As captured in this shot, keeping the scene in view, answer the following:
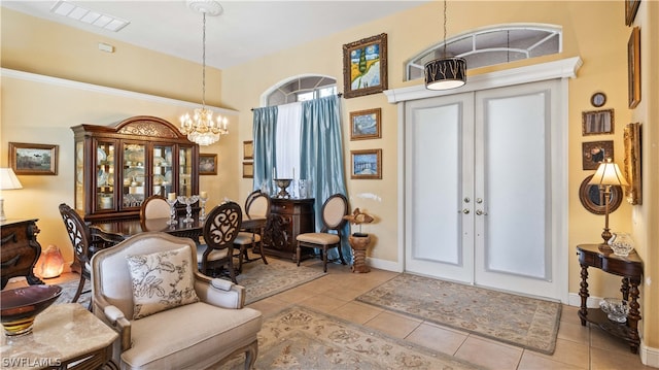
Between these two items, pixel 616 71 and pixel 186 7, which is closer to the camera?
pixel 616 71

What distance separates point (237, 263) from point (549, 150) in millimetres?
4293

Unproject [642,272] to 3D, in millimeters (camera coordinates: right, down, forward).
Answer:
(2324, 651, 2514)

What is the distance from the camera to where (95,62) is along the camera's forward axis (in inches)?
207

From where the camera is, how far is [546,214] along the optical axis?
367cm

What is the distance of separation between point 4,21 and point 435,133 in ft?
19.2

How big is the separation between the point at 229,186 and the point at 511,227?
512cm

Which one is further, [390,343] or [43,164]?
[43,164]

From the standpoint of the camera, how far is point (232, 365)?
2.39 metres

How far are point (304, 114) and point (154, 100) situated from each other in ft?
8.51

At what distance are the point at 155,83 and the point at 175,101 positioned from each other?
1.45ft

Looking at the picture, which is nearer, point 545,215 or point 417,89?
point 545,215

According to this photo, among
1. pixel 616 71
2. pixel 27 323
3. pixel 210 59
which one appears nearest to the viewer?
pixel 27 323

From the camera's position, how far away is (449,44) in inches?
171

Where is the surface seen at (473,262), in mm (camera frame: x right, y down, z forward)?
(1767, 950, 4156)

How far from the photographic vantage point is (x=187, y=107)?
6273 millimetres

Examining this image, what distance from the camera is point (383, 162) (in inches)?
191

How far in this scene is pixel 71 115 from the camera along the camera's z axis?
4883 mm

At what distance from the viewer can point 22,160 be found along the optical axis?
4438 mm

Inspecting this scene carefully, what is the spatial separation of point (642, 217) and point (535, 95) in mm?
1677

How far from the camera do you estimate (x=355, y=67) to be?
16.5 feet

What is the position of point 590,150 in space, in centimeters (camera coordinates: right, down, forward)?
(261, -34, 338)

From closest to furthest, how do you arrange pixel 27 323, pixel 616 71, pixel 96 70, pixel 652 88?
pixel 27 323, pixel 652 88, pixel 616 71, pixel 96 70
